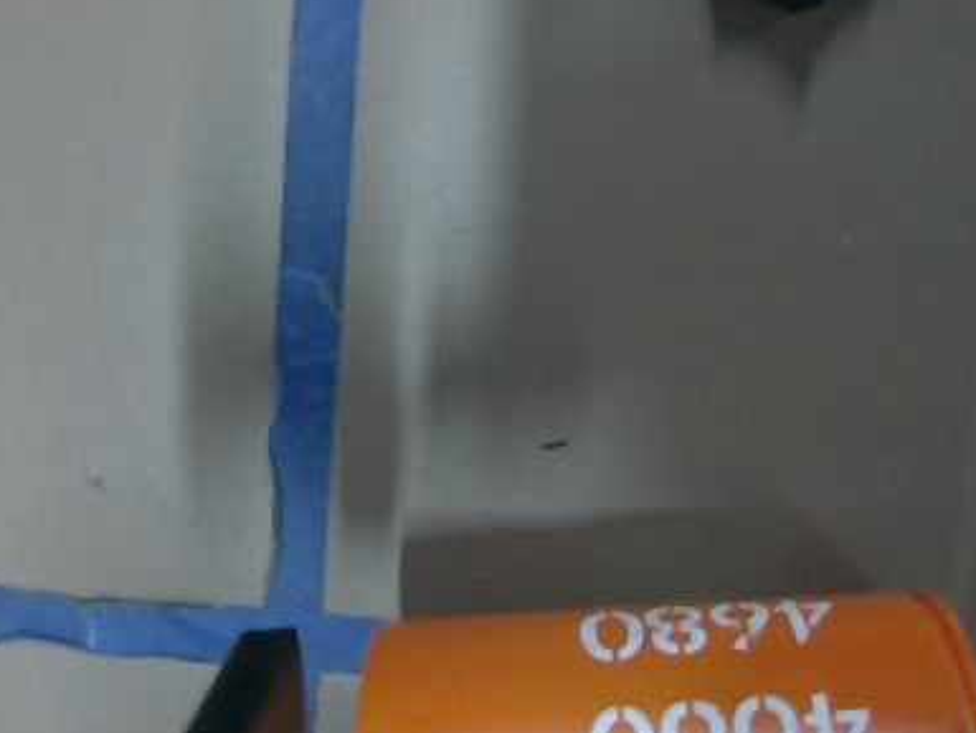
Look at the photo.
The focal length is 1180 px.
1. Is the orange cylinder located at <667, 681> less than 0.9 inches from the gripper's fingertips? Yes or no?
yes
